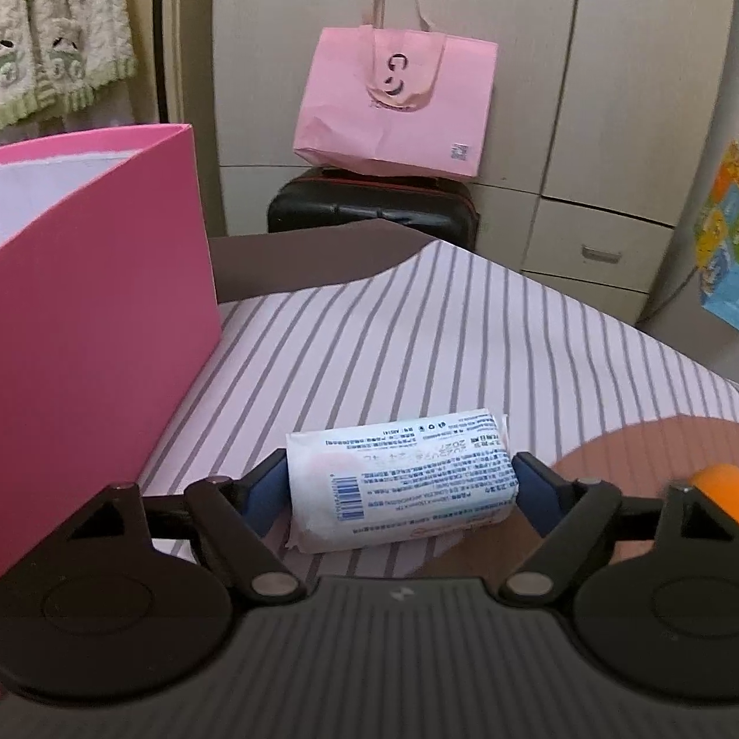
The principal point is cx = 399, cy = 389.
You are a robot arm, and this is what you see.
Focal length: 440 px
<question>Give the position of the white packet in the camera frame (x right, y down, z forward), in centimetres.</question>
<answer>[0.7, 3.8, 13.6]</answer>
